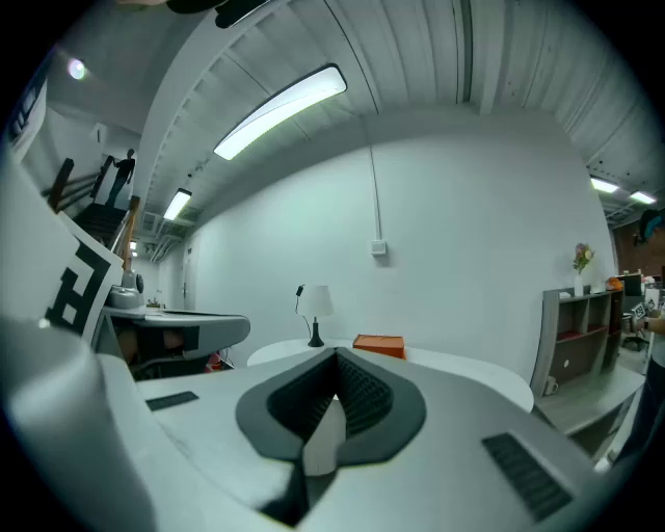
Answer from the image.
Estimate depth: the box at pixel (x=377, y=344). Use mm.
705 millimetres
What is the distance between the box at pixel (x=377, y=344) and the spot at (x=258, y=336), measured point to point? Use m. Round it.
1.24 metres
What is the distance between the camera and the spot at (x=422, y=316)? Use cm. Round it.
79 centimetres
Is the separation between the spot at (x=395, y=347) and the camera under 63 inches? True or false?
true
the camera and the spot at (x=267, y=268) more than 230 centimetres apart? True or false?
false
